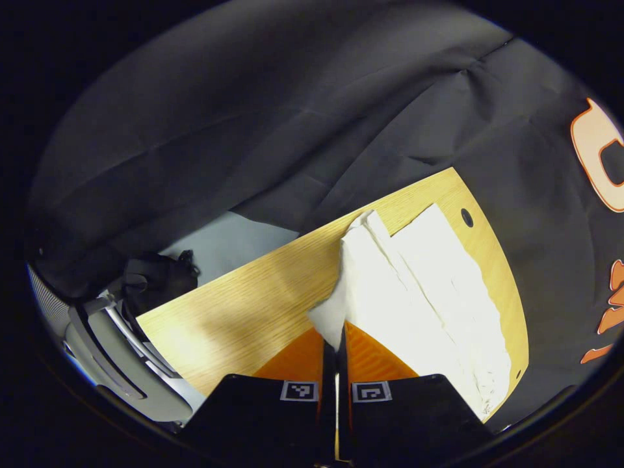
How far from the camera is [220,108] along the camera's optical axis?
1.075 ft

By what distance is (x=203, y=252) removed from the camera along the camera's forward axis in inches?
34.23

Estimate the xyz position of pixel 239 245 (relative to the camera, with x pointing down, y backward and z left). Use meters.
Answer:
(0.060, -0.954, 0.349)

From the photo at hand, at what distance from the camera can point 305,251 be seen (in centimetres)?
25.1

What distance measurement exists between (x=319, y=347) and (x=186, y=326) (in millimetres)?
159

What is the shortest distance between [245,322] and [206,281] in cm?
75.8

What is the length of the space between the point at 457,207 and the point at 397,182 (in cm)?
19.6

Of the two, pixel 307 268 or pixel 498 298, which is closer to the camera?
pixel 307 268

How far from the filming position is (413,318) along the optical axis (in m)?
0.253

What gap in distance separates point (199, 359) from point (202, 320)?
0.053 meters

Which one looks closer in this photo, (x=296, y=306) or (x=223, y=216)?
(x=296, y=306)

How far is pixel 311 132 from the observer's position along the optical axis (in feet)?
1.625

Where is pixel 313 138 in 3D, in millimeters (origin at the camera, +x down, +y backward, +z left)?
(-298, -516, 2)

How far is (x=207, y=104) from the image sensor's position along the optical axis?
30.1 cm

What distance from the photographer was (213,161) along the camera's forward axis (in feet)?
1.578

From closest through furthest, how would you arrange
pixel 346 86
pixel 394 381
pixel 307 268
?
pixel 394 381
pixel 307 268
pixel 346 86

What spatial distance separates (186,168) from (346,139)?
17.75 inches

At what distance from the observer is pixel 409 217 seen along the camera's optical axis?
35.0 centimetres

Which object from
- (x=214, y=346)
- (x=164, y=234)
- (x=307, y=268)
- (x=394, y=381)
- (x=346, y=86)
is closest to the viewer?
(x=394, y=381)

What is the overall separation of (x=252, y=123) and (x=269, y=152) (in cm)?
13.4

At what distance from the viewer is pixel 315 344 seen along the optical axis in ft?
0.351

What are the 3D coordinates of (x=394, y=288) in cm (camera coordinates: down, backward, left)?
(8.8, -26.5, -11.4)

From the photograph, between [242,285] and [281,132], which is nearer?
[242,285]
